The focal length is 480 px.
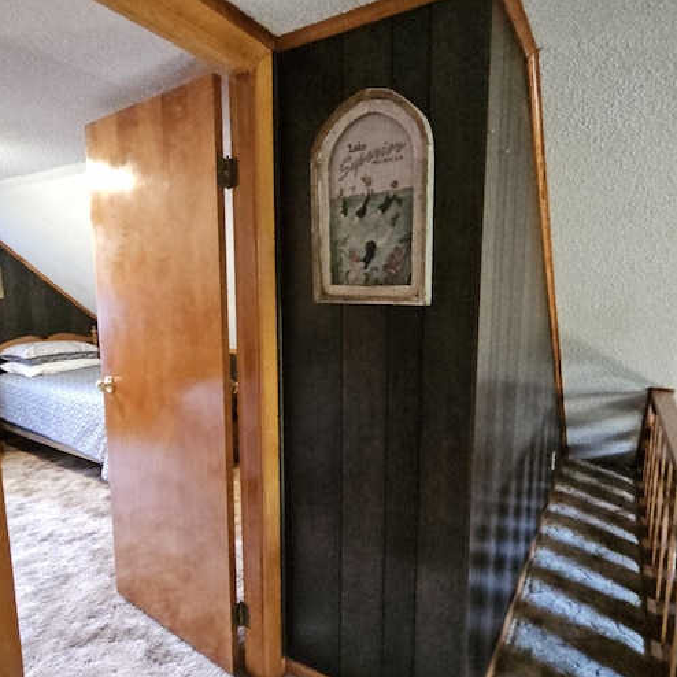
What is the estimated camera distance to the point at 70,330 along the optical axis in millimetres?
4745

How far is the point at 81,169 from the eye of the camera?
9.46 ft

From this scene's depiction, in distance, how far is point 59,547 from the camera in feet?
8.00

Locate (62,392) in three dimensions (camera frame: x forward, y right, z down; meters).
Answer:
(3.43, -2.02, 0.40)

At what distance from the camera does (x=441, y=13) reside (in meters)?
1.17

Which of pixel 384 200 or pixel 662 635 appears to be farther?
pixel 662 635

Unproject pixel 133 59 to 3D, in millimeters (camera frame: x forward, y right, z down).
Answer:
(1494, -638, -865)

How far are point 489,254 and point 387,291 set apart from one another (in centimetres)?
27

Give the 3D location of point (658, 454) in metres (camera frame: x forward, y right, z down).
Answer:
(2.55, 1.64, 0.60)

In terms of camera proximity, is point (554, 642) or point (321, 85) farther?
point (554, 642)

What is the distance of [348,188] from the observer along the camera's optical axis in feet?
4.36

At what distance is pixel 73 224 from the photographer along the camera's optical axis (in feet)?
11.7

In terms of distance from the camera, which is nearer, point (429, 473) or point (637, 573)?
point (429, 473)

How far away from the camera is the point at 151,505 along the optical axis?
6.01ft

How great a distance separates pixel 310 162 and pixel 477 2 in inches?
21.1

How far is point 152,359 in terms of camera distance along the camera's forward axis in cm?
174

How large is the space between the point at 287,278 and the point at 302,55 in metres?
0.63

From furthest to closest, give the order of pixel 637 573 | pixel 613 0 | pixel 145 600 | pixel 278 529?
pixel 637 573, pixel 145 600, pixel 278 529, pixel 613 0

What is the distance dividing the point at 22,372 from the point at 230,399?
3.31m

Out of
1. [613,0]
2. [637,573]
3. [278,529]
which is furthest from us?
[637,573]

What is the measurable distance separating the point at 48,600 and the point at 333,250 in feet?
6.46

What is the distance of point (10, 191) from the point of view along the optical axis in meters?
3.42

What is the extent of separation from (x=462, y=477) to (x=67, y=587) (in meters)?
1.92
